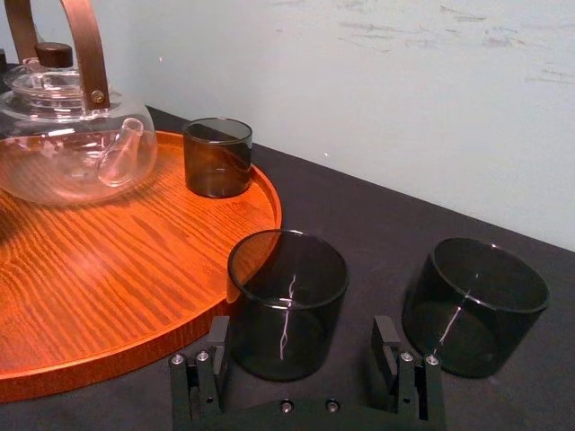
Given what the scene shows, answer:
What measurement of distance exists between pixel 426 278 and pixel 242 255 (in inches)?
4.41

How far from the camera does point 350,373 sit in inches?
7.97

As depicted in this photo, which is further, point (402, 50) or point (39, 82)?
point (402, 50)

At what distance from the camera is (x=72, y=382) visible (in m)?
0.17

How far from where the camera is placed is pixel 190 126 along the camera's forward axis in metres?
0.34

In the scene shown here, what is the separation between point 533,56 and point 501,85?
1.23 inches

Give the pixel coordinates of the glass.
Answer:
(287, 287)

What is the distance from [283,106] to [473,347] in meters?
0.36

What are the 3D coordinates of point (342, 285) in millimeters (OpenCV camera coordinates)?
(28, 34, 185)

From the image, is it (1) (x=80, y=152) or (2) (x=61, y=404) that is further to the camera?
(1) (x=80, y=152)

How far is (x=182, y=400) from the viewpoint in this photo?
13.7 centimetres

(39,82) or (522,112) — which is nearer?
(39,82)

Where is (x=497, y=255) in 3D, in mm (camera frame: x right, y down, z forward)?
(135, 22, 229)

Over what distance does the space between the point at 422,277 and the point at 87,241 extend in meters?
0.25

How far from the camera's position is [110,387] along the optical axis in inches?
7.09

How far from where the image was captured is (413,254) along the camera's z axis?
0.31 m

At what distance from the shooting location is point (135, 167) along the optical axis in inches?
12.23

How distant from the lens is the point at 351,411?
12.0cm
